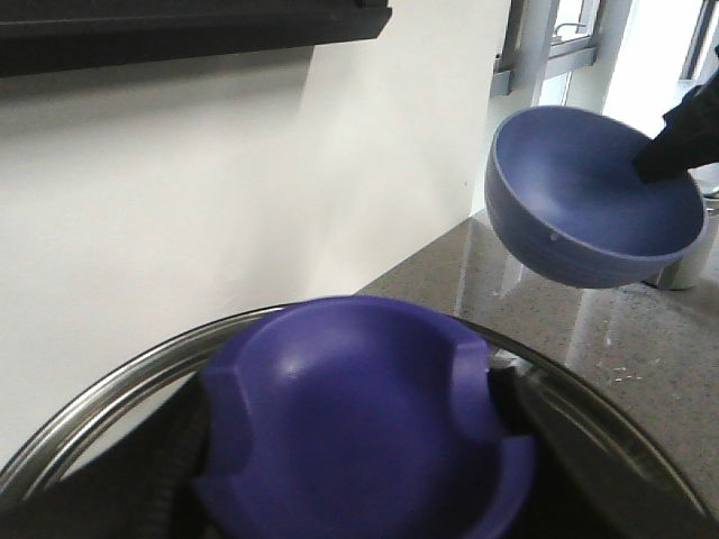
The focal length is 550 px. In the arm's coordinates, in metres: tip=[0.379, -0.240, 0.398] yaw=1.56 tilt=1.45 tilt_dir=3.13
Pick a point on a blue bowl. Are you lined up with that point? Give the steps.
Blue bowl: pixel (573, 210)
Going straight down, the gripper lands at: (358, 404)
Gap right in the image ≈ 0.176 m
Gap up in the image ≈ 0.316 m
Image right, in the arm's axes = (cos(yaw), sin(yaw)) = (cos(1.56), sin(1.56)) = (0.011, 1.000)
Image up, in the arm's axes = (-sin(yaw), cos(yaw)) = (-1.000, 0.011)
Move = gap right · image right + gap up · image up = 0.176 · (0.011, 1.000) + 0.316 · (-1.000, 0.011) = (-0.314, 0.179) m
New position = tip + move = (0.379, -0.240) + (-0.314, 0.179) = (0.065, -0.061) m
Length of the move = √((-0.314)² + 0.179²) = 0.361 m
Lined up (within 0.02 m)? 0.361 ≥ 0.02, so no
